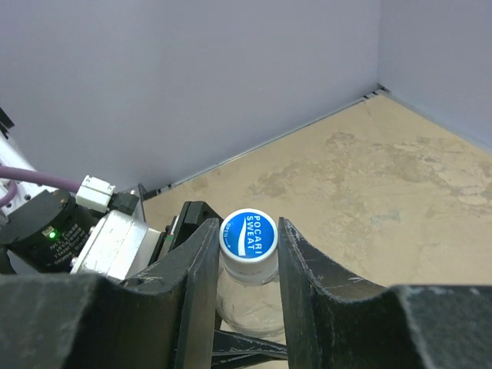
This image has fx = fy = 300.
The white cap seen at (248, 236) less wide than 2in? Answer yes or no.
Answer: Yes.
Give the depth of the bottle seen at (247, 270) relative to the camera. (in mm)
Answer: About 136mm.
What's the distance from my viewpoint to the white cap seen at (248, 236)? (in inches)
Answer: About 5.4in.
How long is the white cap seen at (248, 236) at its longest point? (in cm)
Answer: About 3.6cm.
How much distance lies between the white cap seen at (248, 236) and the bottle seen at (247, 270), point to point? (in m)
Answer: About 0.016m.
